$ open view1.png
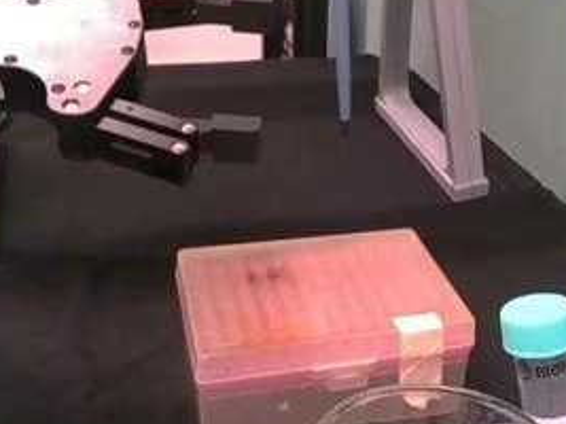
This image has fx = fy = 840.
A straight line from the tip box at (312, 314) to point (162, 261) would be 0.152 m long.
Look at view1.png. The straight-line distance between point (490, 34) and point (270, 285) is 0.895 m.
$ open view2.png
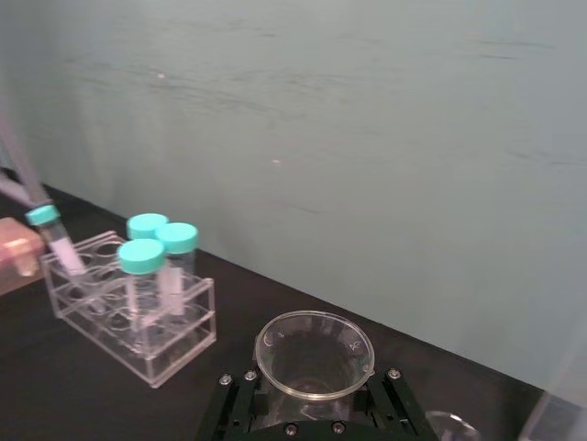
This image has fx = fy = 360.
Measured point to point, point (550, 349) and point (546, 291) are 0.108 m apart.
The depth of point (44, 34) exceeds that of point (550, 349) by 0.471 m.
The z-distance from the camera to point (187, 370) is 0.332 m.
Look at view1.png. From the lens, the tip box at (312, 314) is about 0.356 m away.
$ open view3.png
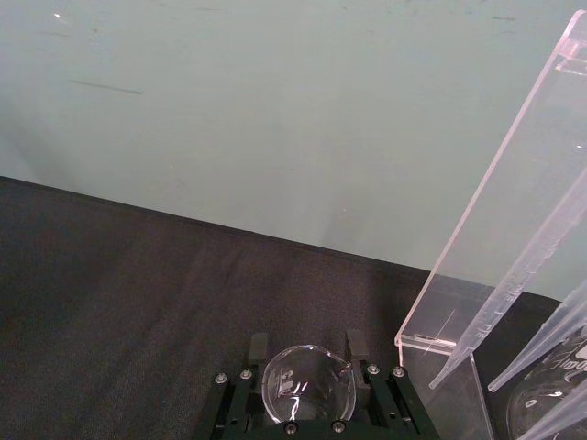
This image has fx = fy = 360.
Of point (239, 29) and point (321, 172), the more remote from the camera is point (321, 172).
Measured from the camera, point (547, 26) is 0.386 m away.
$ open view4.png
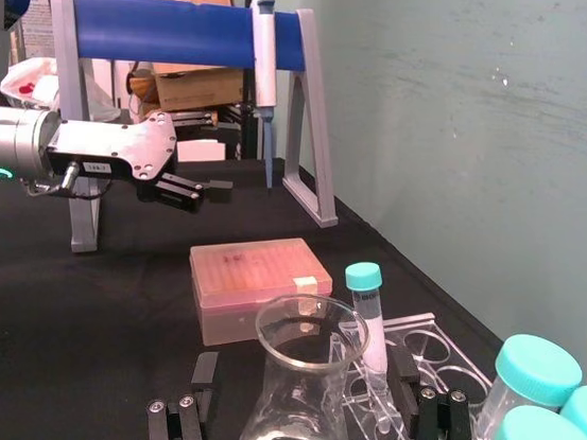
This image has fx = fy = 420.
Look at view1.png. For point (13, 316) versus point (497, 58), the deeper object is point (497, 58).
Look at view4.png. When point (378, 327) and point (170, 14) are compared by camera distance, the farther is point (170, 14).
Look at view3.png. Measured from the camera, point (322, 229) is 0.640 m away.
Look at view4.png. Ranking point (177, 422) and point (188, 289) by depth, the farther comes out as point (188, 289).
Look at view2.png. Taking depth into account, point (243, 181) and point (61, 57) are 0.722 m apart.
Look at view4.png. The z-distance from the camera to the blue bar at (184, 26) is 0.470 m.
